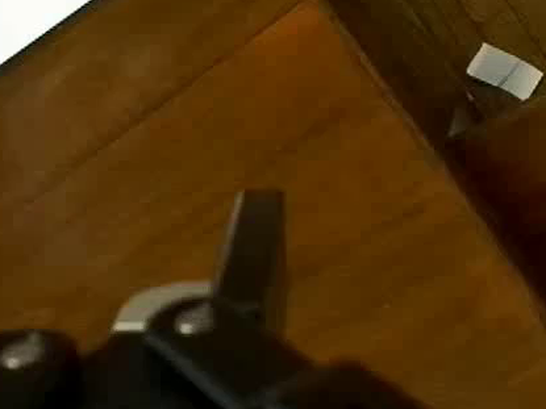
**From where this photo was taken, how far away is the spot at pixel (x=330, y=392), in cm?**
9.7 cm.

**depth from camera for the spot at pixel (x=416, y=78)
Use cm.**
136.8 cm.

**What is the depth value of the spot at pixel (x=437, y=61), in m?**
1.354 m.

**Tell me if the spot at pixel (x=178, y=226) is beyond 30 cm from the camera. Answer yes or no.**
Yes.

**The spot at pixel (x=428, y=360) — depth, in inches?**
24.6 in.

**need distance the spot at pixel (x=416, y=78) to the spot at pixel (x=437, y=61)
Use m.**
0.039 m.

